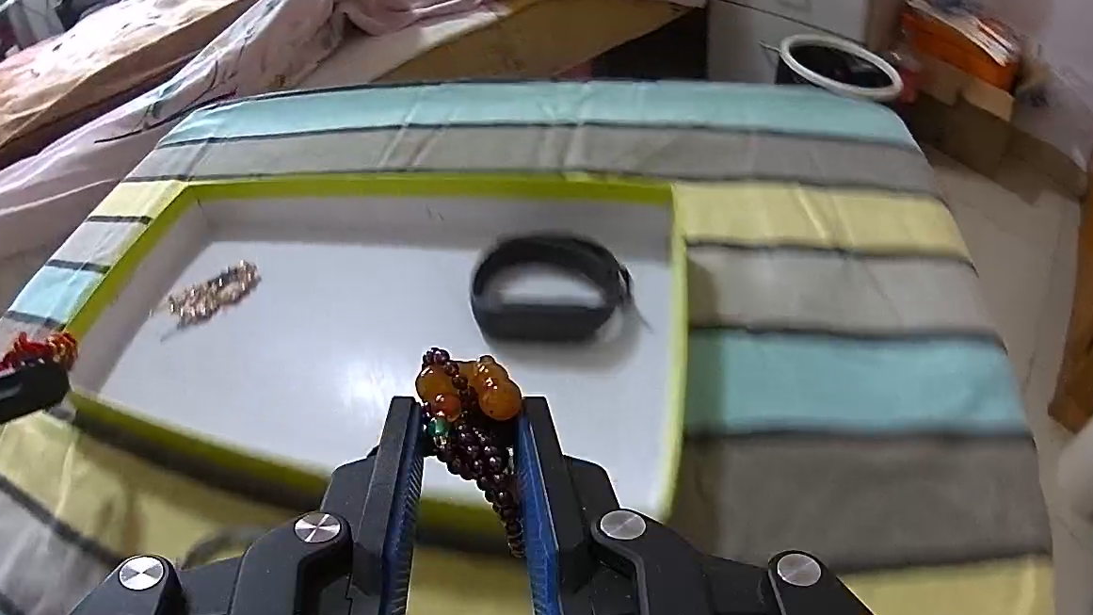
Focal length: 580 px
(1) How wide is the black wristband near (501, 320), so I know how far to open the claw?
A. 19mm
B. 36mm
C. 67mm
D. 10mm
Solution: C
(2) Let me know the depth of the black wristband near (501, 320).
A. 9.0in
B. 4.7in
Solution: A
